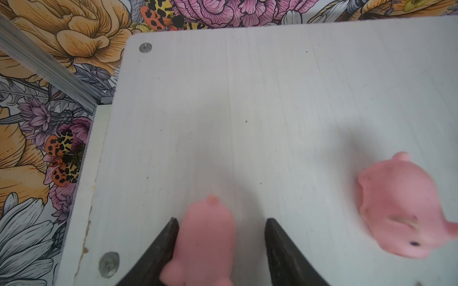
I need the offset from my fingertips to the tiny pink plastic pig near [401, 210] along my own left/right, up/down and forward/back axes. Answer in a sentence. Answer: Go 8.8 cm right, 2.3 cm up and 0.7 cm back.
